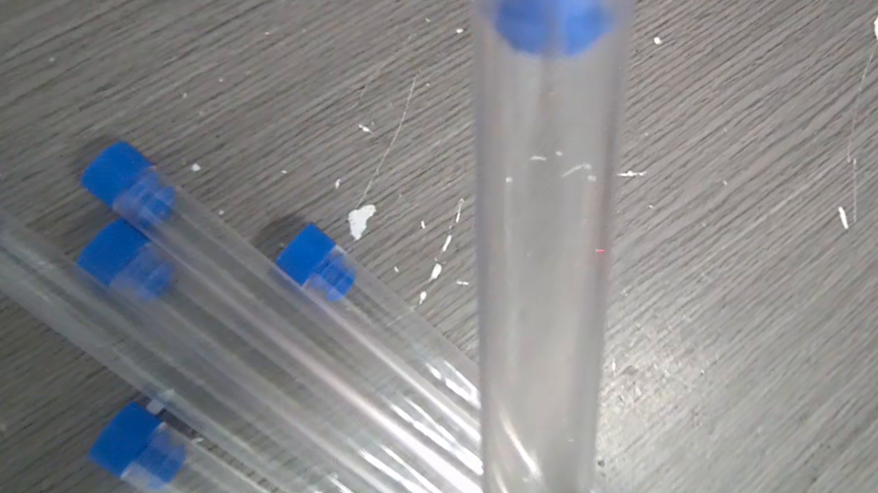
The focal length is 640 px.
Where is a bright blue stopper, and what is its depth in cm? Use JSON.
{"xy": [130, 440], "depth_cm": 17.2}
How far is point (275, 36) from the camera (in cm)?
19.9
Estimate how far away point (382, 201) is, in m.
0.203
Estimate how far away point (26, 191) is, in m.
0.174
